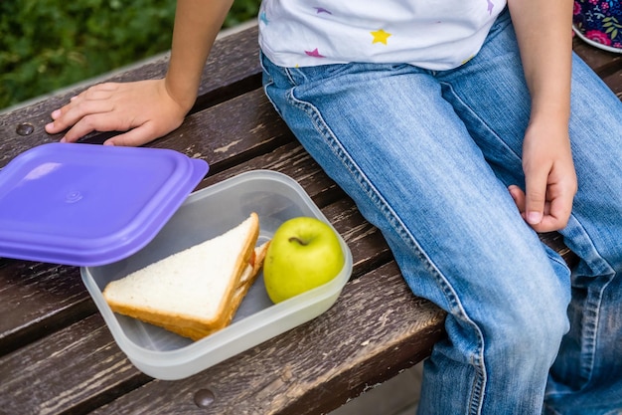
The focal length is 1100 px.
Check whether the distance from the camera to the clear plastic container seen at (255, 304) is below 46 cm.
no
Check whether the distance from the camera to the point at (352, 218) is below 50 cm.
no
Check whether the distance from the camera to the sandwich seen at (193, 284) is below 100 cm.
yes
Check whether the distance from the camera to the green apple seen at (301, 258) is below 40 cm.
no
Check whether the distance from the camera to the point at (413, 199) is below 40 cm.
no
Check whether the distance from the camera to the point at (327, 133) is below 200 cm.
yes
